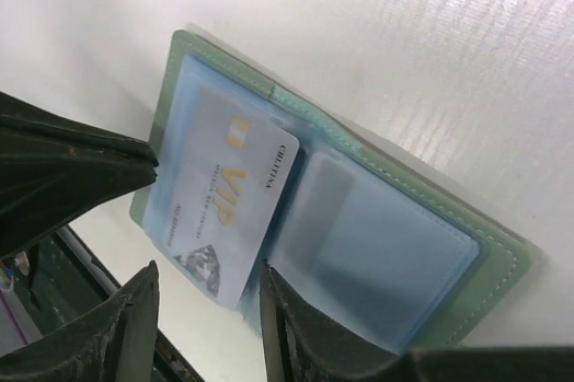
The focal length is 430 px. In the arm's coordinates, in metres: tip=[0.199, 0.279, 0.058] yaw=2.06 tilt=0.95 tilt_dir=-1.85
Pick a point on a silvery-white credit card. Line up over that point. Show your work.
Silvery-white credit card: at (239, 157)
Where the gripper would land: (275, 251)
Offset right in the picture ≈ -0.018 m
Offset up in the picture ≈ 0.037 m
Picture right, in the arm's axes = (cos(yaw), sin(yaw)) = (cos(2.06), sin(2.06)) = (-0.470, 0.883)
Picture up, in the arm's axes = (-sin(yaw), cos(yaw)) = (-0.883, -0.470)
Move = offset right × picture right + offset up × picture up = -0.018 × (-0.470, 0.883) + 0.037 × (-0.883, -0.470) = (-0.024, -0.033) m
New position = tip + move = (0.199, 0.279) + (-0.024, -0.033) = (0.175, 0.246) m
Distance to move = √((-0.024)² + (-0.033)²) = 0.041 m
Already lined up (within 0.02 m)? 0.041 ≥ 0.02, so no
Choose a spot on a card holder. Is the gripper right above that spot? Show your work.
Card holder: at (378, 245)
Where the gripper would land: (275, 251)
Offset right in the picture ≈ 0.041 m
Offset up in the picture ≈ 0.012 m
Picture right, in the arm's axes = (cos(yaw), sin(yaw)) = (cos(2.06), sin(2.06)) = (-0.470, 0.883)
Picture up, in the arm's axes = (-sin(yaw), cos(yaw)) = (-0.883, -0.470)
Move = offset right × picture right + offset up × picture up = 0.041 × (-0.470, 0.883) + 0.012 × (-0.883, -0.470) = (-0.030, 0.031) m
New position = tip + move = (0.199, 0.279) + (-0.030, 0.031) = (0.169, 0.310) m
Distance to move = √((-0.030)² + 0.031²) = 0.043 m
Lined up (within 0.02 m)? 0.043 ≥ 0.02, so no
